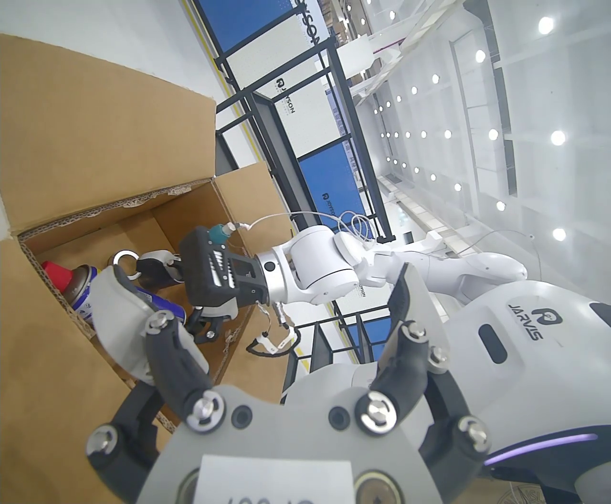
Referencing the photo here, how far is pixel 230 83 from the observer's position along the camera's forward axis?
8.893 ft

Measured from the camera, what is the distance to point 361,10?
3.980 meters

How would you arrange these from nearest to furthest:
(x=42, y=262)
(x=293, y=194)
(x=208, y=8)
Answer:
1. (x=42, y=262)
2. (x=293, y=194)
3. (x=208, y=8)

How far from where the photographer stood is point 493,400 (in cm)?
28.2

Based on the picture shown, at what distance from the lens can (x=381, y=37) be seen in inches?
154.06

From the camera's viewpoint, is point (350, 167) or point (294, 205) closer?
point (294, 205)

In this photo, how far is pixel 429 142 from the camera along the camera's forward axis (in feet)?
16.941

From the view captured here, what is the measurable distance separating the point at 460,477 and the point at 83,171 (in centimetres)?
27.1

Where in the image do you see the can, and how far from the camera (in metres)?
[76, 288], 0.238 metres

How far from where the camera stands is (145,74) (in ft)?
0.674

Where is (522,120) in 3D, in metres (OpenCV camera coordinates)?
(3.765, -2.219, 3.381)

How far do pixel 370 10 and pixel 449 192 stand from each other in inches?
158.18

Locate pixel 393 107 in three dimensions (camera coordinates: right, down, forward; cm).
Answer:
(245.8, -359.2, 536.7)

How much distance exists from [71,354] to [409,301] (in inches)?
8.57

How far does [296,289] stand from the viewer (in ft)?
0.950

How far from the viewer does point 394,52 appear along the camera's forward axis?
4.231m

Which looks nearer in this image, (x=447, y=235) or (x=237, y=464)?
(x=237, y=464)

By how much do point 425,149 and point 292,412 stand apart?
672.4 centimetres
